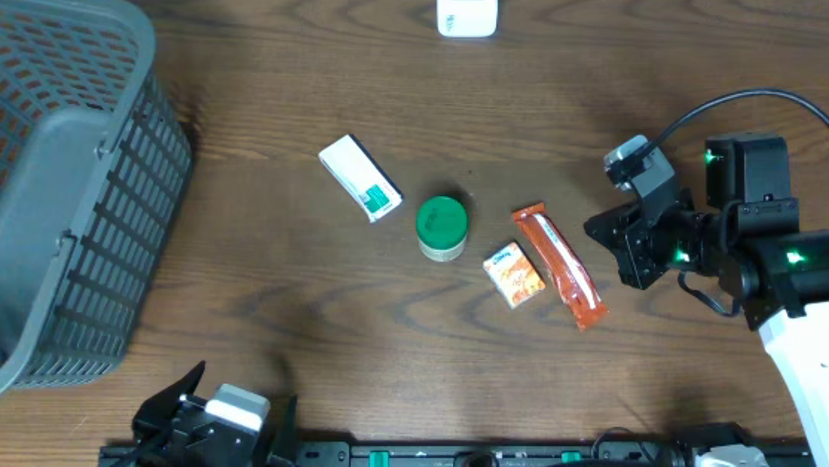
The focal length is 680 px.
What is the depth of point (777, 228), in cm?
54.6
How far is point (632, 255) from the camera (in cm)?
63.1
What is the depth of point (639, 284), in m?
0.641
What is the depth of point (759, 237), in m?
0.510
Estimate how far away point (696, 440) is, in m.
0.692
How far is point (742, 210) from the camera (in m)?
0.542
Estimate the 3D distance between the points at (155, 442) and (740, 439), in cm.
54.9
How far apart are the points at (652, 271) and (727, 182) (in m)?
0.126
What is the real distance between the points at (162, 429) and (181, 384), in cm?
4.7
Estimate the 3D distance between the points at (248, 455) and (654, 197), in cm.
48.3
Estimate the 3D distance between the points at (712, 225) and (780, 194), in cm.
6.7
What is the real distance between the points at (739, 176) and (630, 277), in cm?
14.6
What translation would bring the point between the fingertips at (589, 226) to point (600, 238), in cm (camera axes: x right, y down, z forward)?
0.9, 1.2, -1.9
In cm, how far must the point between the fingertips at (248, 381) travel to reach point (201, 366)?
4.4
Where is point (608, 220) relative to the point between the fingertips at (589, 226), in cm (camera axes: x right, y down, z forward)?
0.8, -0.8, -5.2
